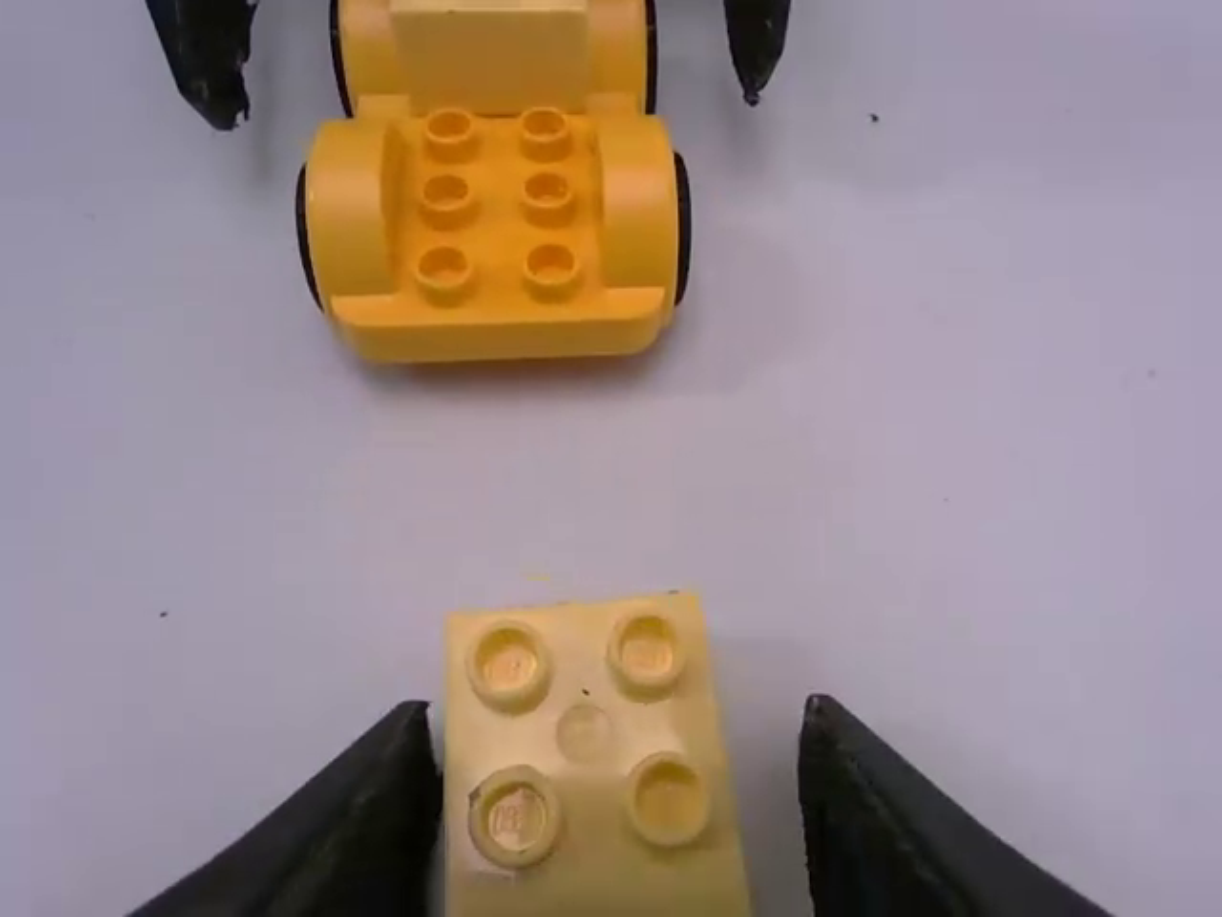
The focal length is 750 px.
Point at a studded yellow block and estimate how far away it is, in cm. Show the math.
Pixel: (587, 772)
Endpoints: (446, 761), (725, 755)
Apparent span = √((725 - 446)² + (761 - 755)²) = 279 px
Actual span ≈ 3.0 cm
Distance = focal length × actual span / apparent span = 750 × 3.0 / 279 = 8.1 cm
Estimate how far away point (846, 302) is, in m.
0.144
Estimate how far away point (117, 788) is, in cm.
9.8
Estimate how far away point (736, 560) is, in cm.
11.7
